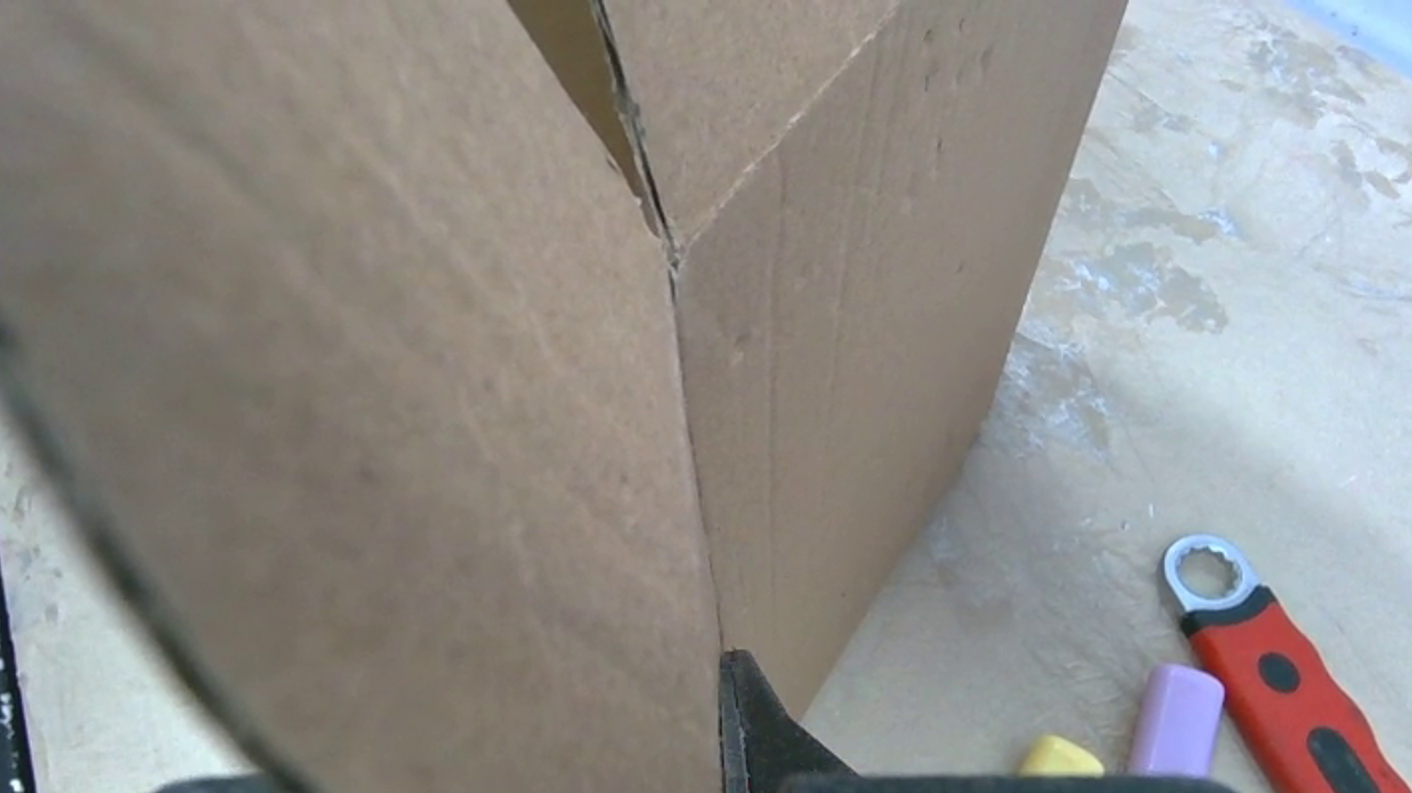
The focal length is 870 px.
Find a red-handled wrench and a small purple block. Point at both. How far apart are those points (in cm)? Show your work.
Red-handled wrench: pixel (1301, 722), depth ~ 28.2 cm
Small purple block: pixel (1173, 748), depth ~ 28.4 cm
Offset across the image ~ 4.2 cm
Depth offset = 28.4 - 28.2 = 0.2 cm
Distance = sqrt(offset across the image**2 + depth offset**2) = sqrt(4.2**2 + 0.2**2) = 4.2 cm
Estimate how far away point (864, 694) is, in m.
0.32
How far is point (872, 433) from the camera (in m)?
0.22
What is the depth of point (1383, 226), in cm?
38.9
